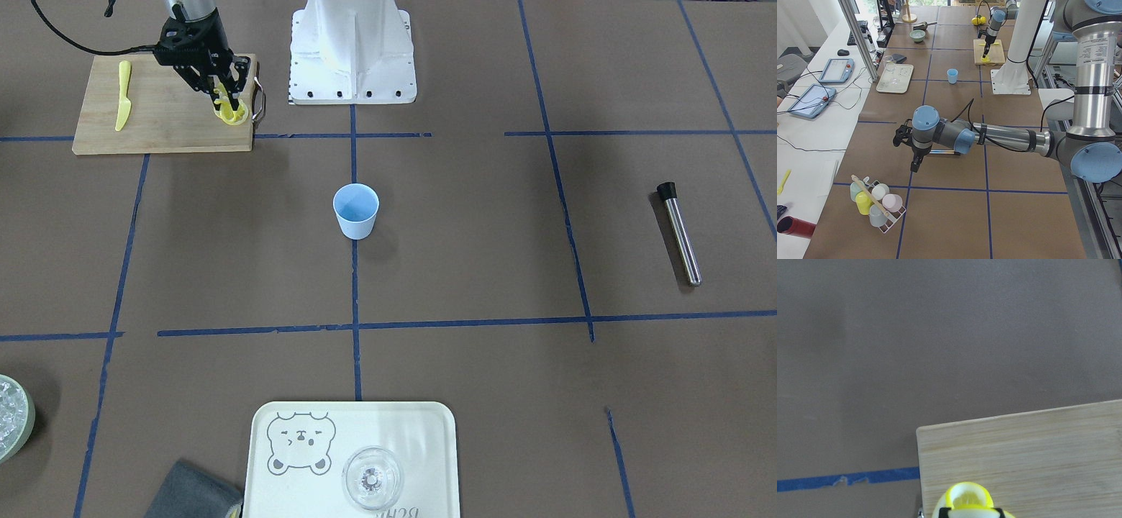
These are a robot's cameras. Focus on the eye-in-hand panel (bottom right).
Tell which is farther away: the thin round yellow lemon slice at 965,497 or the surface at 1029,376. surface at 1029,376
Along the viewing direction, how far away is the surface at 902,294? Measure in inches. 9.7
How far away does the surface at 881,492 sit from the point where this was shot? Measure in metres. 0.212
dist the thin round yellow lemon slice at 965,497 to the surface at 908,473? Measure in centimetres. 7.0
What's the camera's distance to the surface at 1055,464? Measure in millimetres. 186
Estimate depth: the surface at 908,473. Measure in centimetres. 21.2
